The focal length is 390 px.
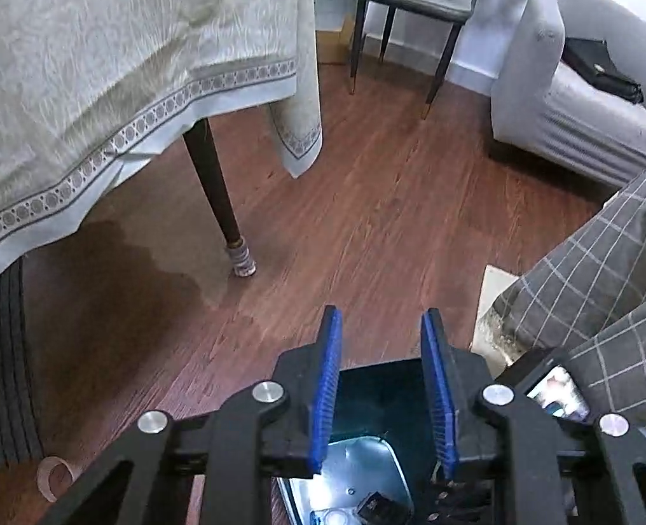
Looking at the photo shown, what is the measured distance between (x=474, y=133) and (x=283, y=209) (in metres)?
0.825

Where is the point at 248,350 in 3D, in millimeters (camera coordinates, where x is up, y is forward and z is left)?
(-166, 712, 142)

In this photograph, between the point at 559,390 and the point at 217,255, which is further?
the point at 217,255

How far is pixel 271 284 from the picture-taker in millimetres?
813

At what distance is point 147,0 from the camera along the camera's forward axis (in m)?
0.238

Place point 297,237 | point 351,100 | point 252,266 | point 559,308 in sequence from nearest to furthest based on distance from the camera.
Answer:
point 559,308
point 252,266
point 297,237
point 351,100

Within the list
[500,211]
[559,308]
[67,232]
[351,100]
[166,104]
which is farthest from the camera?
[351,100]

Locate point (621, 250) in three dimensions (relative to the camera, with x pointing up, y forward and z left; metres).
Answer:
(0.004, 0.299, -0.287)

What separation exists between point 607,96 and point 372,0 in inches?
34.35

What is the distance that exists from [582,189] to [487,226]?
552mm

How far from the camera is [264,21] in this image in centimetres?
36.0

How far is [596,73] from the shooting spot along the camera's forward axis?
0.943m

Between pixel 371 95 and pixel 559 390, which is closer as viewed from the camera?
pixel 559 390

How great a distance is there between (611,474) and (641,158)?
1.335m

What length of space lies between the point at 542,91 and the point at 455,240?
0.533 metres

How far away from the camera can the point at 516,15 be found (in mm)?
1272

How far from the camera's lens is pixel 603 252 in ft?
1.061

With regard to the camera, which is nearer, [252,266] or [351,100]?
[252,266]

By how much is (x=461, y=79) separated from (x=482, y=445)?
1852mm

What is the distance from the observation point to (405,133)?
1.249m

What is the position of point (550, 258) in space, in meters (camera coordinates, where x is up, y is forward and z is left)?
(-0.001, 0.426, -0.280)

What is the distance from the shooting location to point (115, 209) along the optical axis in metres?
0.892

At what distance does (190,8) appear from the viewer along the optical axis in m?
0.288
